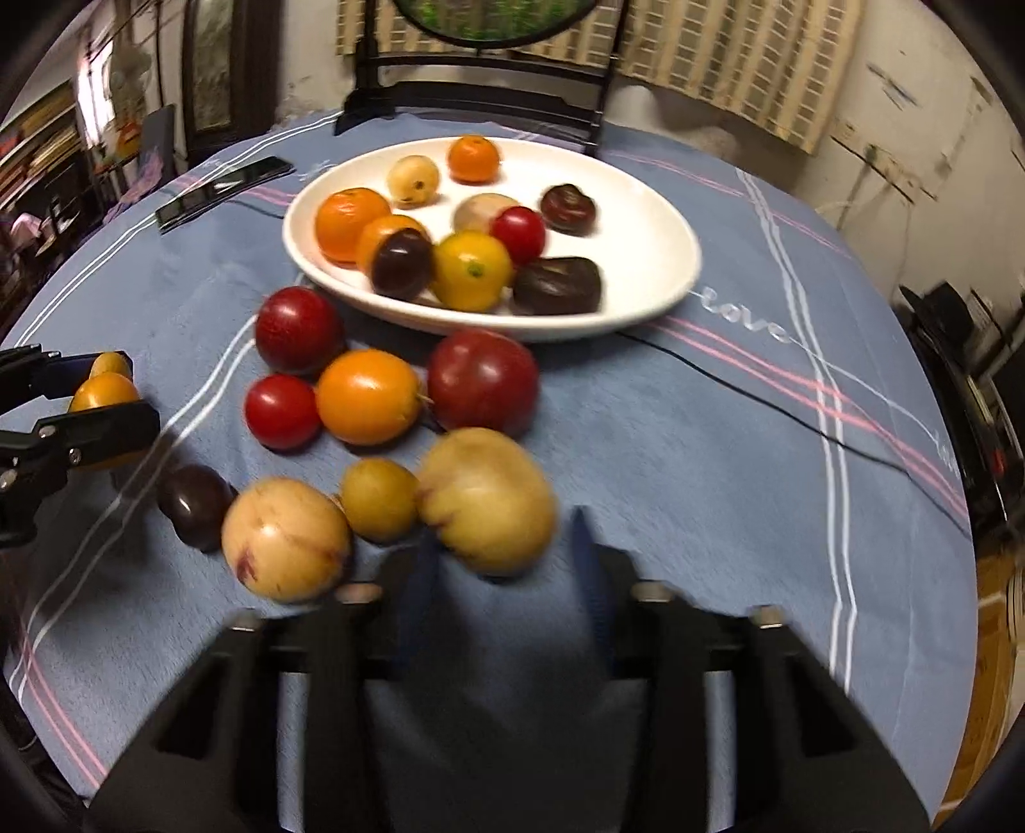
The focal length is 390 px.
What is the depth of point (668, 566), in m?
0.12
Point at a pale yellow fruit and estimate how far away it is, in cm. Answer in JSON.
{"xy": [485, 496], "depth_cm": 9.8}
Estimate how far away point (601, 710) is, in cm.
9.4
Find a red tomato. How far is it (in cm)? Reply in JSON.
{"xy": [517, 227], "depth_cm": 17.4}
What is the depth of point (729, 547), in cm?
13.0
